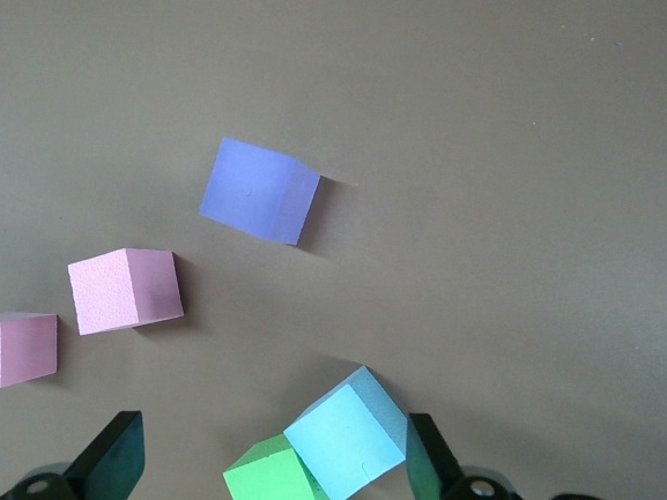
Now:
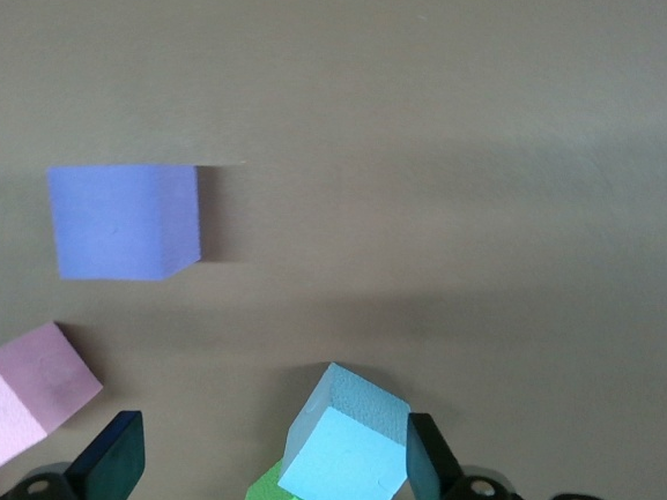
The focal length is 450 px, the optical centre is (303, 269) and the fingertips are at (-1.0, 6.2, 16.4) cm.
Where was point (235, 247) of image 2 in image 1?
[325, 245]
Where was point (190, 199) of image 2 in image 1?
[308, 196]
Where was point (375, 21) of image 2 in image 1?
[495, 115]
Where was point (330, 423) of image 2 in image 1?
[341, 397]
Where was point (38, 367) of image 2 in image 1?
[151, 276]
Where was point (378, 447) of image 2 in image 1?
[373, 434]
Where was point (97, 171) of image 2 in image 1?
[255, 150]
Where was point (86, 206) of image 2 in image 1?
[237, 171]
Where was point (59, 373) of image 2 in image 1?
[161, 288]
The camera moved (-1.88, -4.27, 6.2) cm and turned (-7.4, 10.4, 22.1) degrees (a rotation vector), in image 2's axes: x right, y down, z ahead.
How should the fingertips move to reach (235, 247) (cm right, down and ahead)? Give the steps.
Same point in image 1: (325, 245)
Lens distortion: small
Corrected for the turn = (325, 245) rotated by (7.4, -10.4, -22.1) degrees = (222, 196)
Parallax in y = 196 - 247 = -51 px
Pixels from centre = 196 - 269 = -73 px
Depth = (focal length · move down - pixels from centre · move ahead) / parallax = (450 · (-4.27) - (-73) · 6.2) / (-51) = (-1921.5 - (-452.6)) / (-51) = -1468.9 / (-51) = 28.8 cm
Right of the camera = (x - centre x) · depth / focal length = (235 - 303) · 28.8 / 450 = -4.4 cm
Down from the camera = (y - centre y) · depth / focal length = (247 - 269) · 28.8 / 450 = -1.4 cm
Offset = (right, down, depth) - fingertips = (-4.4, -1.4, 28.8) - (-1.0, 6.2, 16.4) = (-3.4, -7.6, 12.4) cm
Between the fingers? no
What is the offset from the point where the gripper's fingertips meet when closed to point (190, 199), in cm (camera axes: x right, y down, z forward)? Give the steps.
Same point in image 1: (308, 196)
Lens distortion: small
Corrected for the turn = (308, 196) rotated by (7.4, -10.4, -22.1) degrees = (185, 154)
Parallax in y = 154 - 199 = -45 px
Pixels from centre = 154 - 269 = -115 px
Depth = (focal length · move down - pixels from centre · move ahead) / parallax = (450 · (-4.27) - (-115) · 6.2) / (-45) = (-1921.5 - (-713)) / (-45) = -1208.5 / (-45) = 26.9 cm
Right of the camera = (x - centre x) · depth / focal length = (190 - 303) · 26.9 / 450 = -6.8 cm
Down from the camera = (y - centre y) · depth / focal length = (199 - 269) · 26.9 / 450 = -4.2 cm
Offset = (right, down, depth) - fingertips = (-6.8, -4.2, 26.9) - (-1.0, 6.2, 16.4) = (-5.8, -10.4, 10.5) cm
Between the fingers? no
